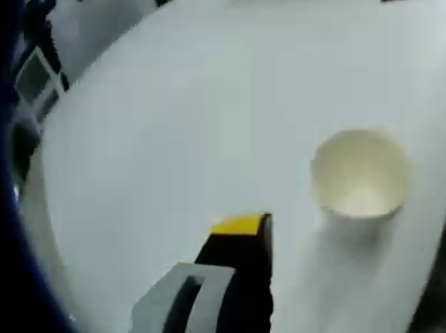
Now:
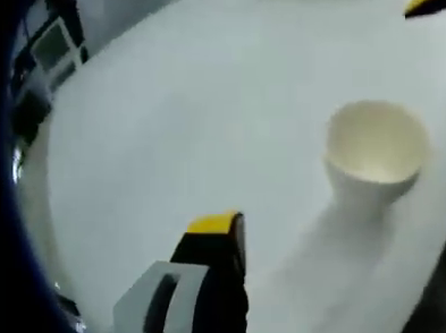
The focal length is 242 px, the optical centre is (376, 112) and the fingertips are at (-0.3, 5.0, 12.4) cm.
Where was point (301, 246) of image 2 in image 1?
[301, 262]
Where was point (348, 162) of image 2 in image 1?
[335, 191]
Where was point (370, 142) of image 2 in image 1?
[355, 171]
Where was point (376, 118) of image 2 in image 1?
[358, 148]
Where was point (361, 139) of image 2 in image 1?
[345, 167]
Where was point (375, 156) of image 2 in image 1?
[361, 183]
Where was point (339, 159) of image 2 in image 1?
[326, 192]
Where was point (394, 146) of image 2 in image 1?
[378, 175]
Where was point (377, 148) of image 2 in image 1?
[362, 177]
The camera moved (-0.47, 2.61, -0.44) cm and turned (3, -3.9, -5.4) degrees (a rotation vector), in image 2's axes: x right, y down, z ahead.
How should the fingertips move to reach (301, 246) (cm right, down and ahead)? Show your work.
In image 1: (301, 262)
Lens distortion: too large to triangulate
Estimated depth ≈ 20.0 cm
Right of the camera ≈ -7.3 cm
Down from the camera ≈ 13.0 cm
Offset = (right, down, depth) − fingertips = (-7.3, 13.0, 20.0) − (-0.3, 5.0, 12.4) = (-7.0, 8.0, 7.6) cm
Between the fingers? no
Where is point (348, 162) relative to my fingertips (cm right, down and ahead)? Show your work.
In image 1: (335, 191)
Lens distortion: small
Without the rotation = (335, 191) rotated by (-3, 3.9, 5.4) degrees = (343, 201)
Disparity in y = 201 − 162 = 39 px
Pixels from centre = 201 − 112 = 89 px
Depth = (focal length × move down − pixels from centre × move ahead) / disparity = (242 × 2.61 − 89 × (-0.44)) / 39 = (631.62 − (-39.16)) / 39 = 670.78 / 39 = 17.2 cm
Right of the camera = (x − centre x) × depth / focal length = (348 − 376) × 17.2 / 242 = -2.0 cm
Down from the camera = (y − centre y) × depth / focal length = (162 − 112) × 17.2 / 242 = 3.6 cm
Offset = (right, down, depth) − fingertips = (-2.0, 3.6, 17.2) − (-0.3, 5.0, 12.4) = (-1.7, -1.4, 4.8) cm
Between the fingers? no
